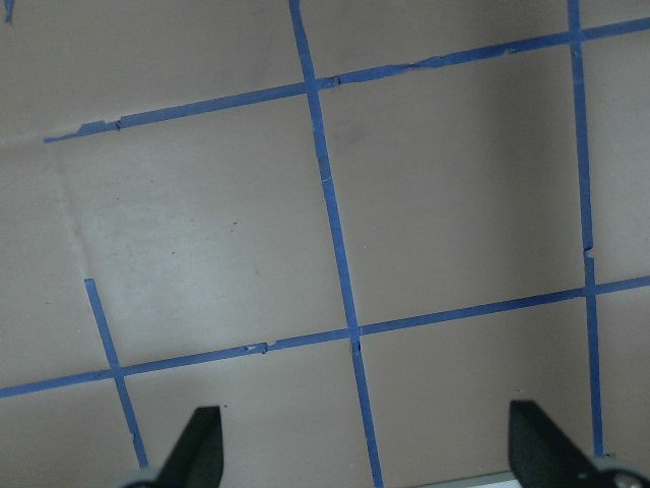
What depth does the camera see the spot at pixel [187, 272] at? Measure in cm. 45.8 cm
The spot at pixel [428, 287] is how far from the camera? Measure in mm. 465 mm
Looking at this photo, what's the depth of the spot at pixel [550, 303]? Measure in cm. 47.1 cm
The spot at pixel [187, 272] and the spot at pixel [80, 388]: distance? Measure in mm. 171 mm
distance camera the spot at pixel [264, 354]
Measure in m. 0.479 m
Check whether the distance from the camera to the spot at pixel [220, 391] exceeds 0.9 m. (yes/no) no
